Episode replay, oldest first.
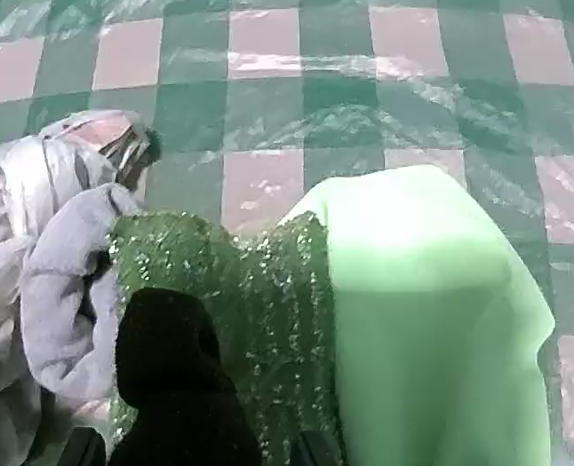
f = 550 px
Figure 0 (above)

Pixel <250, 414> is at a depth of 152 millimeters.
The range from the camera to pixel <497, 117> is 204 millimeters.
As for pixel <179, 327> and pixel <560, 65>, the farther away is pixel <560, 65>.
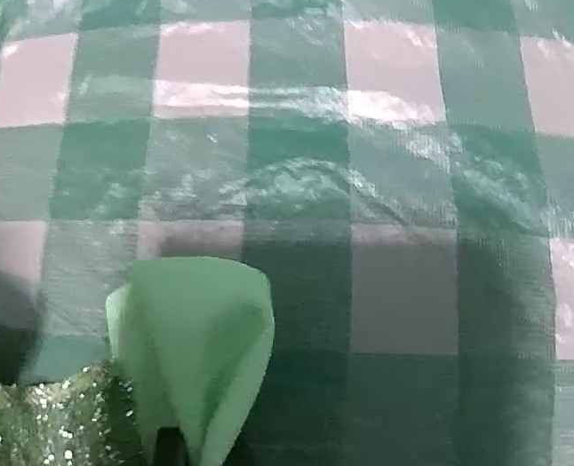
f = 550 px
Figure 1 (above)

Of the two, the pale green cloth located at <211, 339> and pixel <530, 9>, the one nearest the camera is the pale green cloth located at <211, 339>.
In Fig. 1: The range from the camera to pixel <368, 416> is 134 millimeters.
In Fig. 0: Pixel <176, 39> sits 227 millimeters from the camera.
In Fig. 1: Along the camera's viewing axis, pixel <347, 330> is 143 millimeters out.
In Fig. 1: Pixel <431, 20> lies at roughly 168 millimeters from the camera.
